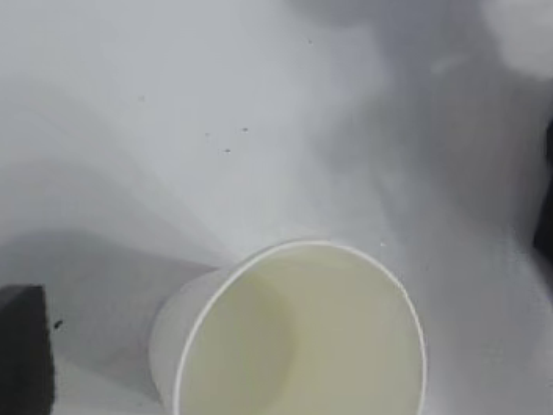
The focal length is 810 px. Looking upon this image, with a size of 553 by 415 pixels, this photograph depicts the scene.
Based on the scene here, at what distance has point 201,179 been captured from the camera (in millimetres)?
275

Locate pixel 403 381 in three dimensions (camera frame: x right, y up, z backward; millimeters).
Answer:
(37, -50, -236)

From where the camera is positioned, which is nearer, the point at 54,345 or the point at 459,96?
the point at 54,345

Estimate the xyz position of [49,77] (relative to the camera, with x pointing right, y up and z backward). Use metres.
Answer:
(-0.071, 0.041, -0.259)

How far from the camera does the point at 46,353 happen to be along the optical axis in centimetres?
12.7

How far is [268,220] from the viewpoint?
28.3cm

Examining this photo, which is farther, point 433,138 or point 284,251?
point 433,138

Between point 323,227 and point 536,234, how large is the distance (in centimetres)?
9.2

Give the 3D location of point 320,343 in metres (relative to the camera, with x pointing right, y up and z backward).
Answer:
(0.015, -0.045, -0.269)

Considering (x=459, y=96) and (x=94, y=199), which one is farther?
(x=459, y=96)

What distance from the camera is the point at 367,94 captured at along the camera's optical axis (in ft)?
0.979

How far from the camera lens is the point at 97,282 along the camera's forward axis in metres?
0.262

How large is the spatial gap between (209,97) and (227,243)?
0.050 metres

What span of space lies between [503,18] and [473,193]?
0.245ft

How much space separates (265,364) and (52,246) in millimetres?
79

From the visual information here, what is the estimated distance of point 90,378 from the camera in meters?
0.260

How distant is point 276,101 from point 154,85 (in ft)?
0.141

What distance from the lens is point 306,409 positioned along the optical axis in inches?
10.22

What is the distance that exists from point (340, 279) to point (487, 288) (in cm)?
9.2

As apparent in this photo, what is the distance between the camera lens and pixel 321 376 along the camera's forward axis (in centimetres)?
26.4

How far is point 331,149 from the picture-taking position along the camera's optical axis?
0.292m
